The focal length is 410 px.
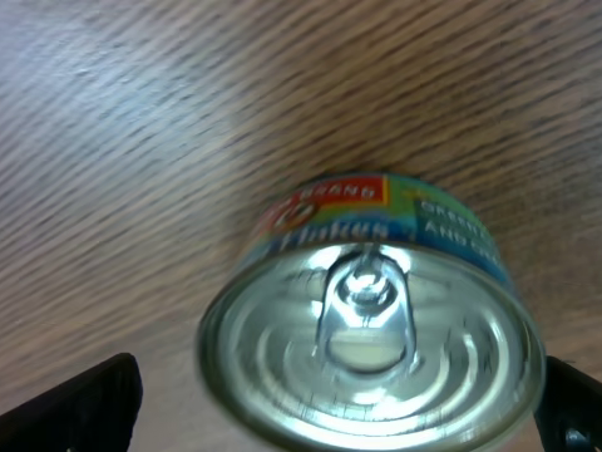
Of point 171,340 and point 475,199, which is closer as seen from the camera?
point 475,199

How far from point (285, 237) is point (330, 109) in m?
0.033

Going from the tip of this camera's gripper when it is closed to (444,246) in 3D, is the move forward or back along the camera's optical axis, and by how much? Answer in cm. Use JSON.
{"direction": "back", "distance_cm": 2.3}

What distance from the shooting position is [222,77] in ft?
0.306

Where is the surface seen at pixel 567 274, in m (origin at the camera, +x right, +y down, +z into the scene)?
(0.072, 0.013, 0.104)

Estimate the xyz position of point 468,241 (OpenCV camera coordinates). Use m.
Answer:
(0.033, 0.003, 0.077)

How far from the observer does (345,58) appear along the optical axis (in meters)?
0.086

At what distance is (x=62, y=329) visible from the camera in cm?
14.9

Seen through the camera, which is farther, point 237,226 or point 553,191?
point 237,226

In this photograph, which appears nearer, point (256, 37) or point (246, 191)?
point (256, 37)

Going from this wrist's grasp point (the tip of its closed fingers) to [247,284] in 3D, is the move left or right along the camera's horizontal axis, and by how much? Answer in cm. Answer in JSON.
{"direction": "left", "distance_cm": 1.8}

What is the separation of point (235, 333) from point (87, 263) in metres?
0.068

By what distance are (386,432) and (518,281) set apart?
5.4 centimetres

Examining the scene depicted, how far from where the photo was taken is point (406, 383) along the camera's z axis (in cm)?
8.7

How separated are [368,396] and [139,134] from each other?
8.3cm

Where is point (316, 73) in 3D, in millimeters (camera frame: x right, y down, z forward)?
(4, -33, 89)

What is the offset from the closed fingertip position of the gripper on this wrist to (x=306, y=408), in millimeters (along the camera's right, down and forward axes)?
(-7, 8, 1)

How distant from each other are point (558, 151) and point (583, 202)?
0.052 ft

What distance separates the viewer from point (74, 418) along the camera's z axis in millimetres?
76

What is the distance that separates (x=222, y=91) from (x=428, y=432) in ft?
0.304

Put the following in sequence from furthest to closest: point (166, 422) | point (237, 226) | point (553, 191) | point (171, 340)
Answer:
point (166, 422) > point (171, 340) > point (237, 226) > point (553, 191)

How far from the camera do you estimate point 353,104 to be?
0.091 meters

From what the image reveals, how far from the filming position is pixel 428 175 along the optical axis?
0.316 feet

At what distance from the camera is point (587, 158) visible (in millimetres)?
88

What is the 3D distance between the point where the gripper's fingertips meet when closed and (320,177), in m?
0.047

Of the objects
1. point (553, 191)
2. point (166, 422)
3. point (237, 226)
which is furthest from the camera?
point (166, 422)

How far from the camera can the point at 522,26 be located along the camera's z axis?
0.253 feet
